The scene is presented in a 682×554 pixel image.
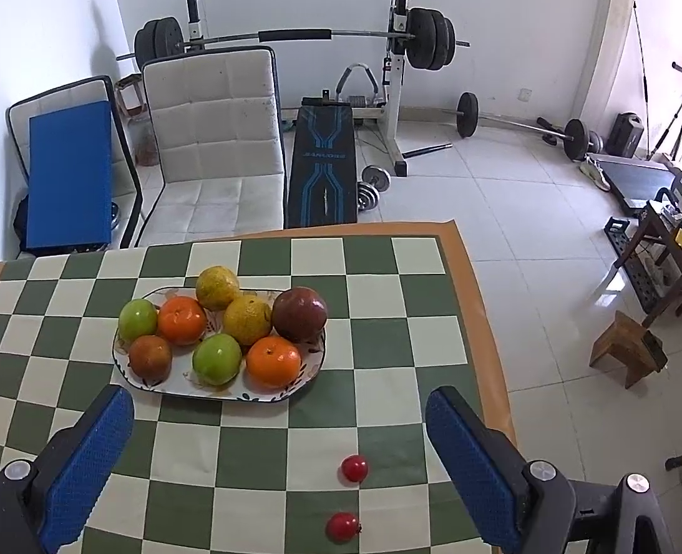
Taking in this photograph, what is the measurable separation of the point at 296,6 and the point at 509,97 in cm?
151.5

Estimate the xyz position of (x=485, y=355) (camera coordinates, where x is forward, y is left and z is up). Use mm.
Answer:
(496, -201, -106)

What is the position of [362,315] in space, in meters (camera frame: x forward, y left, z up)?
(0.529, -0.030, -0.053)

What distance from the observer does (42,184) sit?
87.9 centimetres

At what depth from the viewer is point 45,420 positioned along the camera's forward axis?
1.241 ft

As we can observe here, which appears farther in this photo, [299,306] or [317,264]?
[317,264]

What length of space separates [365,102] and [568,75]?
1.550m

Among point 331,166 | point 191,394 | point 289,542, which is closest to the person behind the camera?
point 289,542

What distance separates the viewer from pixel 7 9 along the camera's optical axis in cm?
67.3

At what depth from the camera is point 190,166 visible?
3.726 ft

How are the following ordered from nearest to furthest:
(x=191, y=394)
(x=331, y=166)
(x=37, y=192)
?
(x=191, y=394), (x=37, y=192), (x=331, y=166)

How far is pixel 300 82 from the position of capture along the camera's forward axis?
2.036 metres

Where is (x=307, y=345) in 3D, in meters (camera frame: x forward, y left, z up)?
(0.457, 0.039, -0.083)

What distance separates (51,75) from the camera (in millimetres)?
1046

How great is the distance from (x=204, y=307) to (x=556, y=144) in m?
2.846

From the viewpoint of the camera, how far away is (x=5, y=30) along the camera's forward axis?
2.291ft

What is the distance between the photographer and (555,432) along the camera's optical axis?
114.1cm

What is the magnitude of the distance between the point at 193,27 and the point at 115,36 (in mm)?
545

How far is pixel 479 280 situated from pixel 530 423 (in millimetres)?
627

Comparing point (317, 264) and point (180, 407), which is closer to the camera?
point (180, 407)

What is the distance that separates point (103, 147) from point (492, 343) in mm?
1080

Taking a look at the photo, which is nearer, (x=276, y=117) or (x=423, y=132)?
(x=276, y=117)

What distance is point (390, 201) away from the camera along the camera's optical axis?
1.813m
